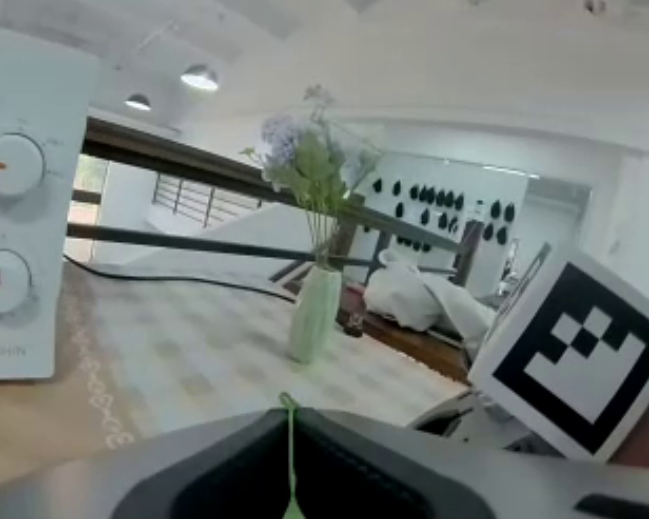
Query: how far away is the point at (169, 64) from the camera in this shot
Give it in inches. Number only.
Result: 186
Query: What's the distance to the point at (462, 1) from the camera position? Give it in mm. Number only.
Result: 2739
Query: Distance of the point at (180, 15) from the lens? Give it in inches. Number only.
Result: 144
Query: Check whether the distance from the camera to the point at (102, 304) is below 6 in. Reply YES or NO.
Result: NO
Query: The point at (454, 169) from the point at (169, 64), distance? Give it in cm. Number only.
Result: 513
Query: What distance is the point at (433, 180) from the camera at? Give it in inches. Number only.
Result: 192
